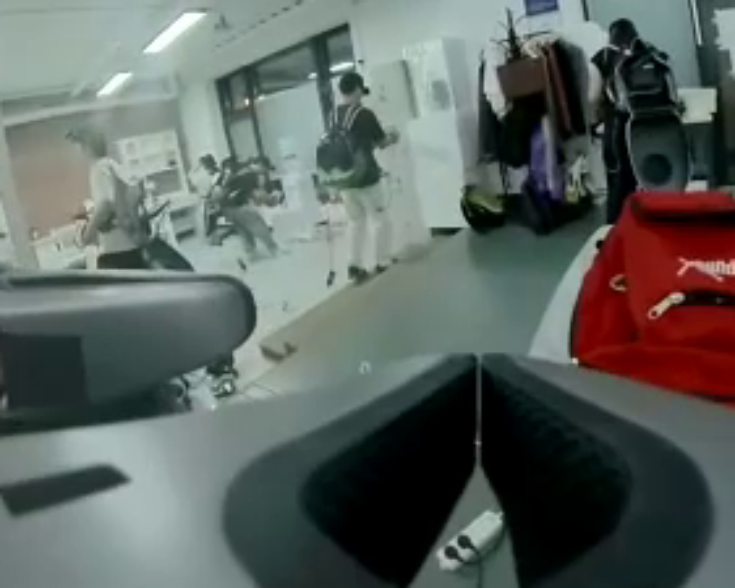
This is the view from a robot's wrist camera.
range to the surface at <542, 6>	232cm
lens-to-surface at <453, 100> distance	287cm
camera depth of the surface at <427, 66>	291cm
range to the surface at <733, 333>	32cm
